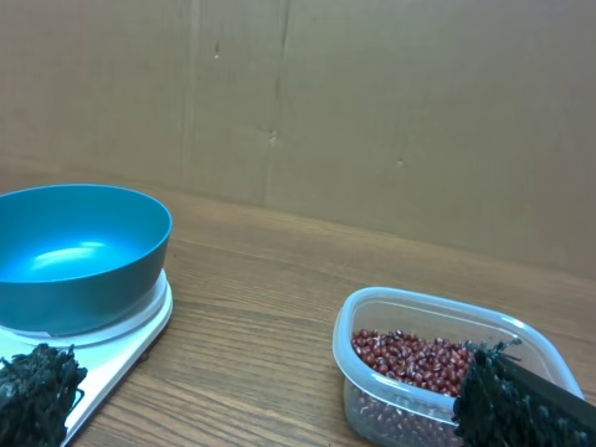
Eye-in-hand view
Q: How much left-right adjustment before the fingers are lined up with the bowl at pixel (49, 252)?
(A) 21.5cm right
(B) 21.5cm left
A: (B)
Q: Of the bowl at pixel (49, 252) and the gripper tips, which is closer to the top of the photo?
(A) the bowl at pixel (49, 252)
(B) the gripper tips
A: (A)
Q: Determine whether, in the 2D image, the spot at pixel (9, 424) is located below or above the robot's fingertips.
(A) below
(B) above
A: (A)
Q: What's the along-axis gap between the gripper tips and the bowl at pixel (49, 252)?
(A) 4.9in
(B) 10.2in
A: (B)
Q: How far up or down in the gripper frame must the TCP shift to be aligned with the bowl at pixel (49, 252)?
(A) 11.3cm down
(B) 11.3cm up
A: (A)
